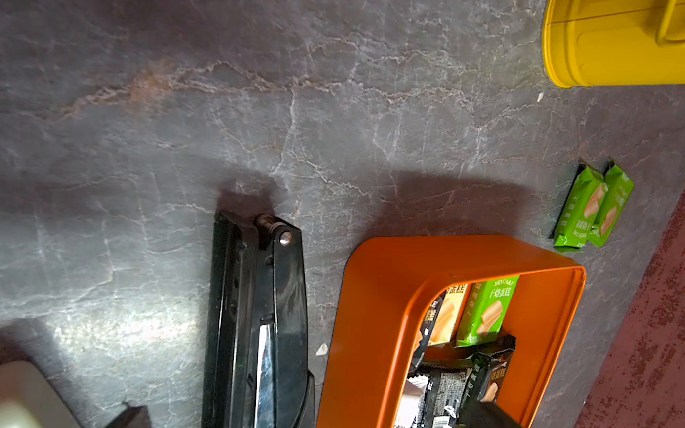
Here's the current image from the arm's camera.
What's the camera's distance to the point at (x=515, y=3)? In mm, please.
232

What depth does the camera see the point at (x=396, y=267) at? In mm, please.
183

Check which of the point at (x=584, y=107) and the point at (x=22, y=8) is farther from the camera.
point at (x=584, y=107)

